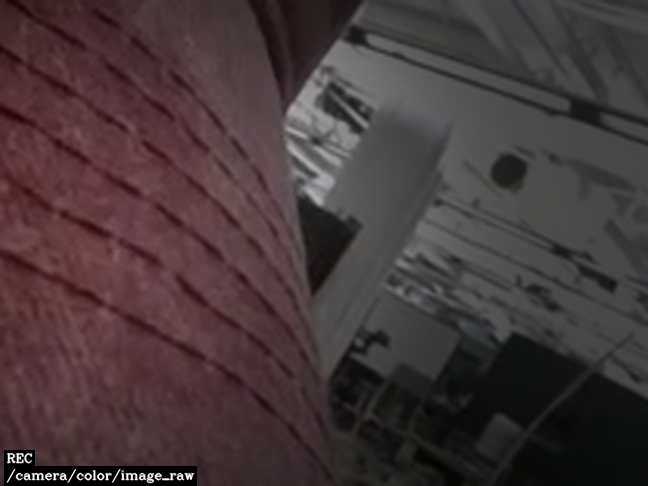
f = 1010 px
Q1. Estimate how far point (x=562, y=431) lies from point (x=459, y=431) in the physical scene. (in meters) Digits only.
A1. 0.35

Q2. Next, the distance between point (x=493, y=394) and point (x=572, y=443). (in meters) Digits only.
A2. 0.33

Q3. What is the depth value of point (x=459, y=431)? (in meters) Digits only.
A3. 3.67

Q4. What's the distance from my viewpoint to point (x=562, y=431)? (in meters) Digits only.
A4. 3.56

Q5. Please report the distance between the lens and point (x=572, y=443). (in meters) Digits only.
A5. 3.53

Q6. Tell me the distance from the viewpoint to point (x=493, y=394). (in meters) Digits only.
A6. 3.71

